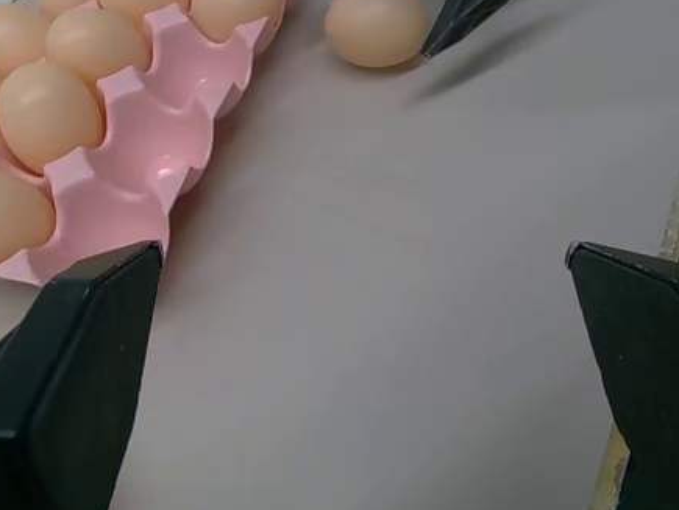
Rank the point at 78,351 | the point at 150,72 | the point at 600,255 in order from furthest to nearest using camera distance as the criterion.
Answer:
the point at 150,72, the point at 600,255, the point at 78,351

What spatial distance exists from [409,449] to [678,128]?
0.17m

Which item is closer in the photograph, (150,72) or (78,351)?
(78,351)

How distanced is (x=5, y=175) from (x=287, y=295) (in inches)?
4.39

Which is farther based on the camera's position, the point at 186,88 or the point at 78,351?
the point at 186,88

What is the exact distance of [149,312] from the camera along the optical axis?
92 mm

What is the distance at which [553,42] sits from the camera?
0.916 ft

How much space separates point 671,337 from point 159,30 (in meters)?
0.24

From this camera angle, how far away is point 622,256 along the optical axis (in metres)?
0.09

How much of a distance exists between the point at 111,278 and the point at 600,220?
0.634ft

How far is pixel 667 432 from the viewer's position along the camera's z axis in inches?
3.14

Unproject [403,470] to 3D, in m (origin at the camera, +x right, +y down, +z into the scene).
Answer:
(0.018, 0.062, 0.181)

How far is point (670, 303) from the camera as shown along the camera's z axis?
0.08 metres

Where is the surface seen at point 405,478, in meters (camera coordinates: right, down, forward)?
(0.019, 0.064, 0.179)

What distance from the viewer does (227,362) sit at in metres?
0.20

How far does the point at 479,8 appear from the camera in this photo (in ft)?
0.77

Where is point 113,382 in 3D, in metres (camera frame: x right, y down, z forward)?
(-0.028, 0.016, 0.076)

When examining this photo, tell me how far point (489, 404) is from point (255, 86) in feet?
0.59

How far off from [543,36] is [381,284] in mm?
151

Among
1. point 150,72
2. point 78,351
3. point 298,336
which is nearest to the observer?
point 78,351

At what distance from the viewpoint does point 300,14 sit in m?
0.32

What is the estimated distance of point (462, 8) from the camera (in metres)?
0.24
